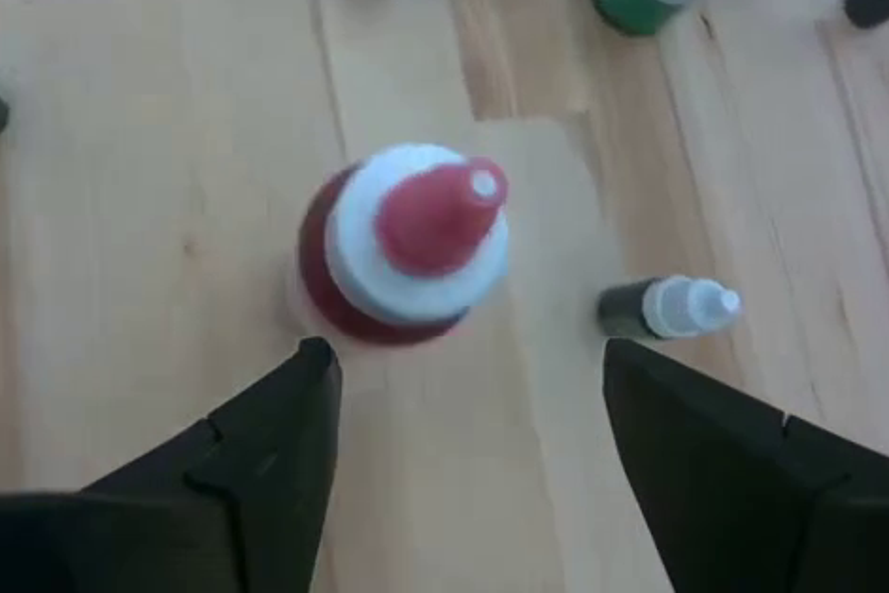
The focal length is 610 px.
**What is the maximum extent of the white cap located at <691, 308> in mm?**
26 mm

**Judging by the image, how wide do you think the white cap located at <691, 308> is in mm?**
15 mm

